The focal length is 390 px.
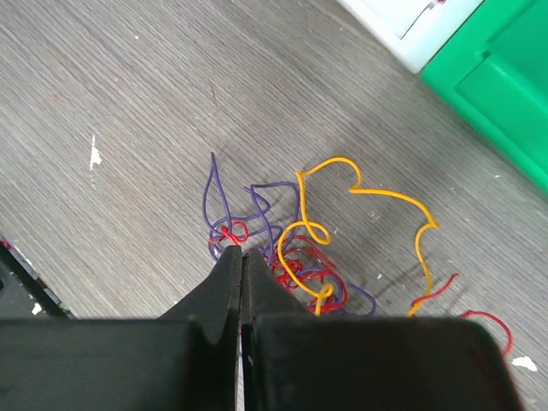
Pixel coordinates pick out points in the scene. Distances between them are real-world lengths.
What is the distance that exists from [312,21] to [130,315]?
0.218 m

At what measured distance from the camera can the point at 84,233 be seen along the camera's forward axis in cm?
26.1

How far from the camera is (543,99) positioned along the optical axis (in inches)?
6.21

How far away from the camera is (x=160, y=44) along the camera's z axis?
0.239 metres

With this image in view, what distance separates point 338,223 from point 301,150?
0.153ft

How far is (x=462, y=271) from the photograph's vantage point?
0.209m

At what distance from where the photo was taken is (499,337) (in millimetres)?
208

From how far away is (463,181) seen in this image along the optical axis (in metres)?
0.206

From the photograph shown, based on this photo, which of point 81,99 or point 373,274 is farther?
point 81,99

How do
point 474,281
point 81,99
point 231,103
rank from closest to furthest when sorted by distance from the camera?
point 474,281
point 231,103
point 81,99

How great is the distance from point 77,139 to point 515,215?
26.8 cm

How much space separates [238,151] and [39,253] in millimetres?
170

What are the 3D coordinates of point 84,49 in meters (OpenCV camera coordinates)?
(-0.128, -0.105, 0.251)

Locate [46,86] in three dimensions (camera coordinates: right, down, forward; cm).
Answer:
(-16.0, -8.4, 26.0)

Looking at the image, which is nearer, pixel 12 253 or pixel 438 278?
pixel 438 278

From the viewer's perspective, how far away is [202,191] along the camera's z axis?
239mm

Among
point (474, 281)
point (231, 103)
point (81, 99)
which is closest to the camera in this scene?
point (474, 281)

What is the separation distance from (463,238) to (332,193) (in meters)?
0.072

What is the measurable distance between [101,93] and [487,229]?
0.810 feet

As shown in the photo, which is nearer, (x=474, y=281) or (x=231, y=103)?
(x=474, y=281)

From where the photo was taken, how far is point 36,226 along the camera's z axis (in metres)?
0.271

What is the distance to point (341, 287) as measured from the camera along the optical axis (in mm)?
223

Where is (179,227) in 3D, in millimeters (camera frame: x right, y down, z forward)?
(-61, 14, 244)
